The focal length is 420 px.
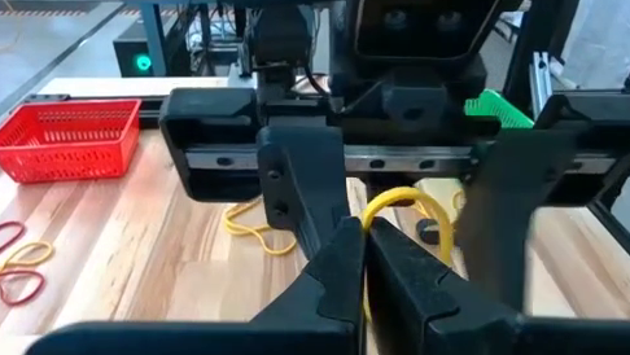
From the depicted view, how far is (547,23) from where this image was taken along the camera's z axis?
21.58 inches

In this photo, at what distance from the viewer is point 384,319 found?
0.083 meters

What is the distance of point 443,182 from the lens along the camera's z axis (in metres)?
0.513

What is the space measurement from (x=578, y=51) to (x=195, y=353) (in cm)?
314.1

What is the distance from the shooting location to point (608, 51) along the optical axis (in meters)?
2.332

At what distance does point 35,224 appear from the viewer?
1.483 ft

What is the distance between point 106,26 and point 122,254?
396.7 cm

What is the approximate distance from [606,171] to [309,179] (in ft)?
0.408

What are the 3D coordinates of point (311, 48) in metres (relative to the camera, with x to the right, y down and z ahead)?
(-0.004, -0.178, 0.576)

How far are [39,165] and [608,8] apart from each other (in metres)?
2.899

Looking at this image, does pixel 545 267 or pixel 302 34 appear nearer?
pixel 545 267

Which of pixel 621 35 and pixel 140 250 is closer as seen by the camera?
pixel 140 250

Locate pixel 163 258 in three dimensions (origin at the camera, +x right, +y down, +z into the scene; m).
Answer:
(-0.147, 0.079, 0.415)

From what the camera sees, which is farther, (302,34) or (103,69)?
(103,69)

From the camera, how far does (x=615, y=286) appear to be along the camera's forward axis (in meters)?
0.383

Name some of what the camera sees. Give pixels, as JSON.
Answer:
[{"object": "yellow band", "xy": [393, 200]}]

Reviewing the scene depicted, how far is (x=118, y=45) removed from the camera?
1.961 m

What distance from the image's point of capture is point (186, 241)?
1.421 feet
